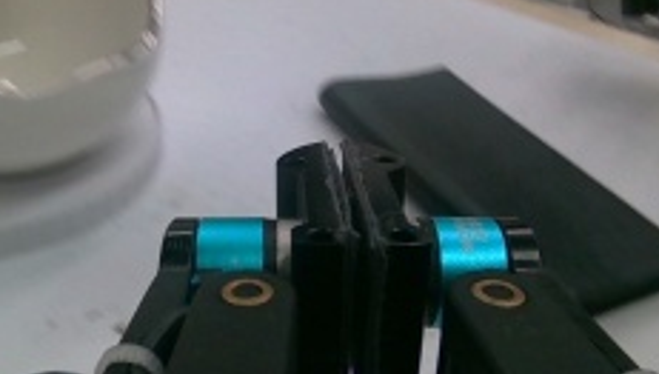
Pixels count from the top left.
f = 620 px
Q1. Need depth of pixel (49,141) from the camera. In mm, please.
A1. 232

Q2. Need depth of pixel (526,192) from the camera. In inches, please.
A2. 12.1

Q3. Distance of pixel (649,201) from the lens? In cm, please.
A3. 35.8

